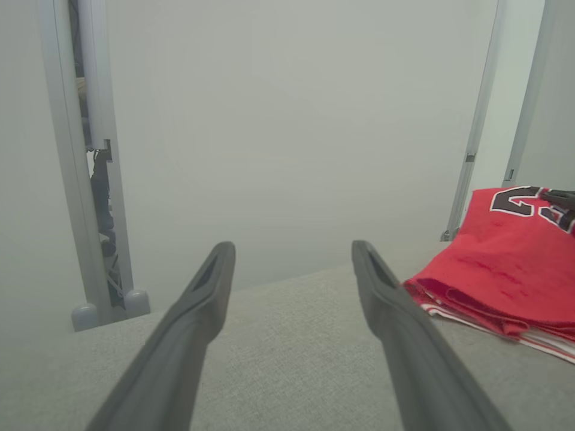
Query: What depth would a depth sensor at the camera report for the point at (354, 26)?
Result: The point at (354, 26) appears at a camera distance of 62.4 cm.
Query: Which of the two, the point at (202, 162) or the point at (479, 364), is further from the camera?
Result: Given the point at (202, 162) and the point at (479, 364), the farther one from the lens is the point at (202, 162).
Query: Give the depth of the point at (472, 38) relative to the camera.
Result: The camera sees the point at (472, 38) at a depth of 81.4 cm.
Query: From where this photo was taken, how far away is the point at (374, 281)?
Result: The point at (374, 281) appears at a camera distance of 8.3 cm.
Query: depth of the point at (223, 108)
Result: The camera's distance to the point at (223, 108) comes out to 53.6 cm.
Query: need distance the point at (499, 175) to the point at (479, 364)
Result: The vector from the point at (499, 175) to the point at (479, 364) has a length of 91.0 cm.
